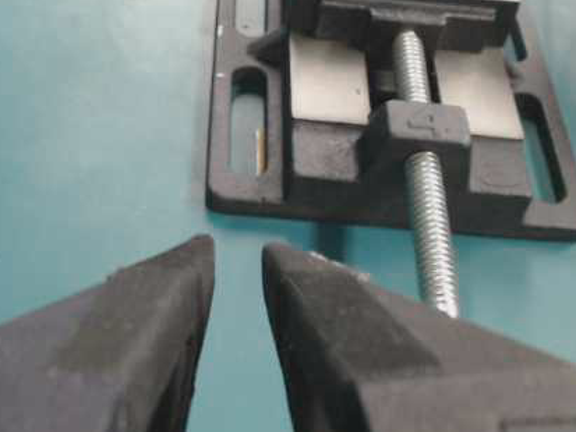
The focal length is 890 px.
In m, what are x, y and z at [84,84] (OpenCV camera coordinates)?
(-0.096, -0.062, 0.414)

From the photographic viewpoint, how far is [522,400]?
80mm

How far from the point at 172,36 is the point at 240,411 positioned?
206 mm

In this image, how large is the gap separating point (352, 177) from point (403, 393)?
0.957 ft

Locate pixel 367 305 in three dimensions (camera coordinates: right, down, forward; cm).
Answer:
(1.0, 1.1, 10.8)

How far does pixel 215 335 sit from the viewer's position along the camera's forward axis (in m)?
0.35

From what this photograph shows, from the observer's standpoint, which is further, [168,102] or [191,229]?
[168,102]

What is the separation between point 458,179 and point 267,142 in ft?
0.30

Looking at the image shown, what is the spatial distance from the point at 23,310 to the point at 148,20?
0.18 m

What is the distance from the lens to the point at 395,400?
8.0cm

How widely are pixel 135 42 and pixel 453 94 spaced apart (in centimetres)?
15.7

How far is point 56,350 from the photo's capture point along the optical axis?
90 mm

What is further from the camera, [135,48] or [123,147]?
[135,48]

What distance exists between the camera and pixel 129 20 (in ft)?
1.47

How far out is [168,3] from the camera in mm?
463

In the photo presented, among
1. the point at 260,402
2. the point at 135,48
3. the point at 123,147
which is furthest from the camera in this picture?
the point at 135,48

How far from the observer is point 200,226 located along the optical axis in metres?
0.38

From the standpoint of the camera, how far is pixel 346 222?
390 millimetres

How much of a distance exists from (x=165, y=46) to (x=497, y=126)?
0.17m

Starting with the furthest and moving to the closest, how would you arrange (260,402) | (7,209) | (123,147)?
(123,147) → (7,209) → (260,402)

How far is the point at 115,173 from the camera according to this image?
1.260 feet

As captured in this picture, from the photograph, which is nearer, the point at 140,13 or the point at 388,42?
the point at 388,42

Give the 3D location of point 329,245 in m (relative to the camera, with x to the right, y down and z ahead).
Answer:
(0.018, 0.013, 0.383)
